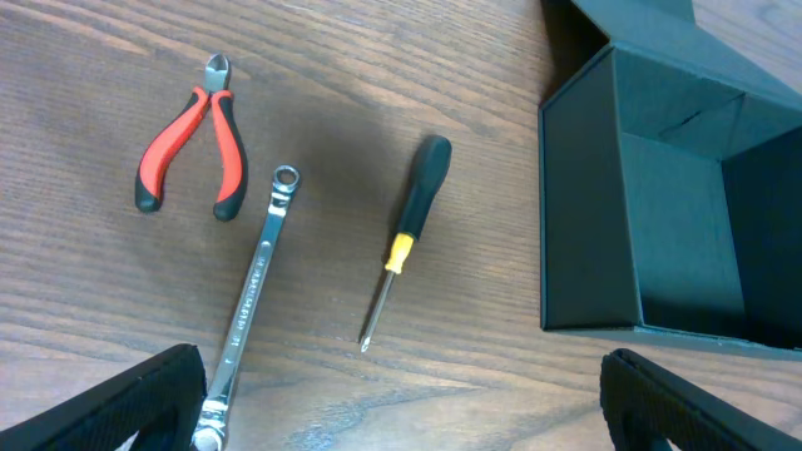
The screwdriver at (432, 157) stays put; if you carried the pliers at (173, 137) there, would you move it right or left across the image? Answer in JSON.
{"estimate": "right"}
With the silver wrench at (209, 432) as the reference, is the screwdriver at (432, 157) to its left or right in the image? Answer in JSON.
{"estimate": "right"}
If you start at the screwdriver at (432, 157) and move toward the silver wrench at (209, 432) in the picture, do you go down or up? Answer in JSON.
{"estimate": "down"}
To reach the pliers at (173, 137) in this image, which way should the silver wrench at (209, 432) go vertically? Answer in JSON.
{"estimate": "up"}
would the gripper's fingertips end up beyond the screwdriver at (432, 157) after going 300 mm forward? Answer in JSON.
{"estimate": true}
